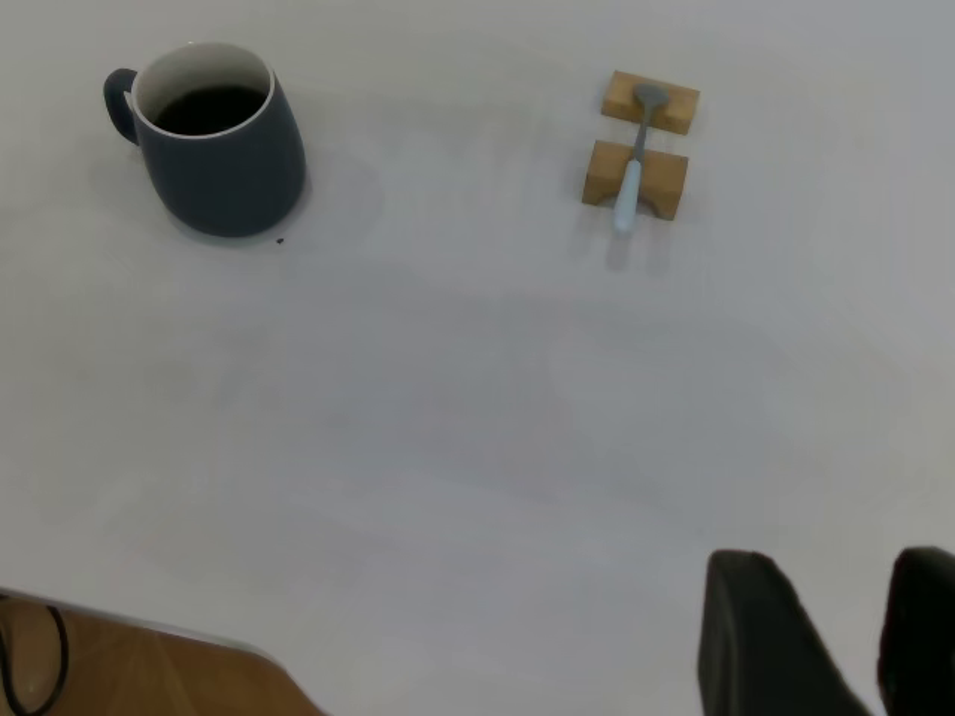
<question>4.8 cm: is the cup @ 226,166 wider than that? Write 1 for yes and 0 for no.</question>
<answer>1</answer>
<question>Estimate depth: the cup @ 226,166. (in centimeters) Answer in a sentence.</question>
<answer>Along the camera's viewing axis, the cup @ 226,166 is 51.0 cm out.</answer>
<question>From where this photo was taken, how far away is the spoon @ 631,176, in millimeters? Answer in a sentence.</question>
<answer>The z-distance from the camera to the spoon @ 631,176 is 549 mm.</answer>
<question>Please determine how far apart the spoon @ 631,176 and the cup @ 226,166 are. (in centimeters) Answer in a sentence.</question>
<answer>A straight line from the spoon @ 631,176 to the cup @ 226,166 would be 23.7 cm long.</answer>
